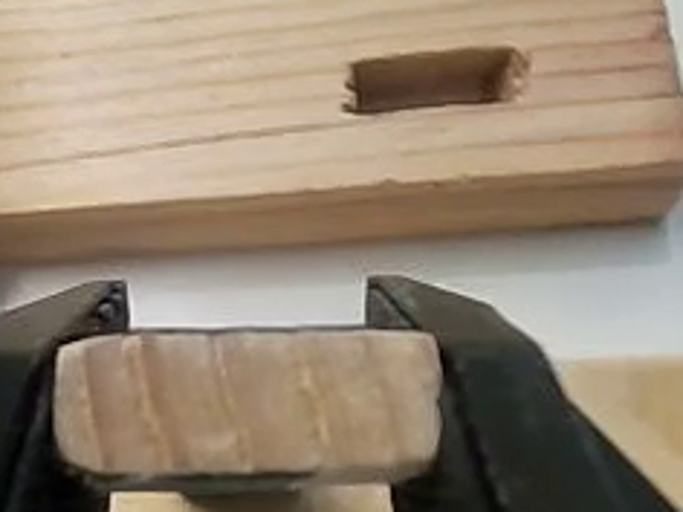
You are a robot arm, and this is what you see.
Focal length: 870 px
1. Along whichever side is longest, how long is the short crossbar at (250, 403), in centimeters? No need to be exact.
3
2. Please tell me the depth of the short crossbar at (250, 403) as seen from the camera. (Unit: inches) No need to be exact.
3
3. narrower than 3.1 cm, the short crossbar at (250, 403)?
yes
